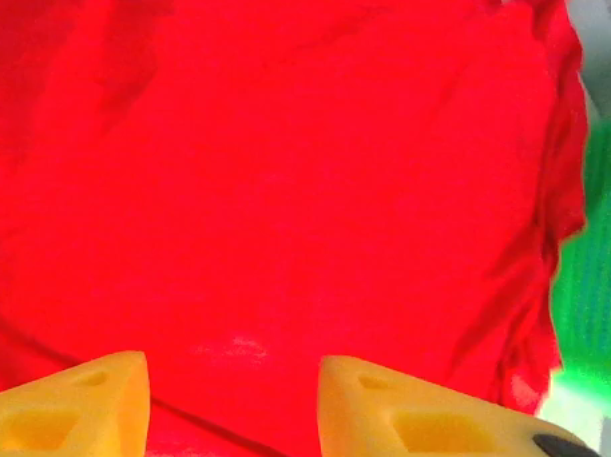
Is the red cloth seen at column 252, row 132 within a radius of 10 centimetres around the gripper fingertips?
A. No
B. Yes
A

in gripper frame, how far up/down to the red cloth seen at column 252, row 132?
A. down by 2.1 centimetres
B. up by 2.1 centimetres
A

